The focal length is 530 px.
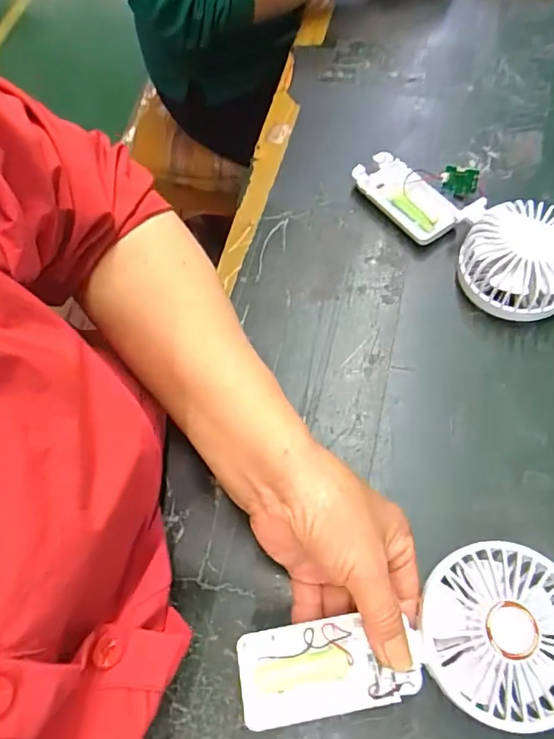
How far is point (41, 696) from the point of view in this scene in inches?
7.04

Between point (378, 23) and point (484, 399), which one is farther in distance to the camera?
point (378, 23)

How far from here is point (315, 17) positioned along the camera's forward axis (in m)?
0.557

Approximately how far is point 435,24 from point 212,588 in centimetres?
57.0

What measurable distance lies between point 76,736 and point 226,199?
2.335ft

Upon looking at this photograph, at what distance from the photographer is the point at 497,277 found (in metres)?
0.368

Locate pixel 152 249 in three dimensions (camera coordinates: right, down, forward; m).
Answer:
(-0.070, -0.067, 0.298)

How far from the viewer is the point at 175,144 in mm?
796

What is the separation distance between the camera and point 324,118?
19.59 inches

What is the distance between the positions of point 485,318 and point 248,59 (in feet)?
1.428

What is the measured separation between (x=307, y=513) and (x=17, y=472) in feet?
0.450

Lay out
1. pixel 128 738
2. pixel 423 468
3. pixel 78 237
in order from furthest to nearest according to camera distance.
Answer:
pixel 423 468 > pixel 78 237 > pixel 128 738

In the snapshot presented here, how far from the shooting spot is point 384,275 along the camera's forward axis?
415 mm

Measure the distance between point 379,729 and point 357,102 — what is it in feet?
1.647

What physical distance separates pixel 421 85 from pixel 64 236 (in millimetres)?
392

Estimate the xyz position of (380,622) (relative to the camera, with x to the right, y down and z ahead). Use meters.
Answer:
(0.052, 0.127, 0.261)

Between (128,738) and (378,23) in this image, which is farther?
(378,23)

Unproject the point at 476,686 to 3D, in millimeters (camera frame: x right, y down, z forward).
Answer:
(101, 160, 261)

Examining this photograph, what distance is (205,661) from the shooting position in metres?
0.311

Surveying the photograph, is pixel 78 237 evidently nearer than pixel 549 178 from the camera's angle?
Yes

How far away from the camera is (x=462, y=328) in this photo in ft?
1.275

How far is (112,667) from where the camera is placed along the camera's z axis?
23.7cm

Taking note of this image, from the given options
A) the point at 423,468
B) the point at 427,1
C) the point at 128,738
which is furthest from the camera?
the point at 427,1
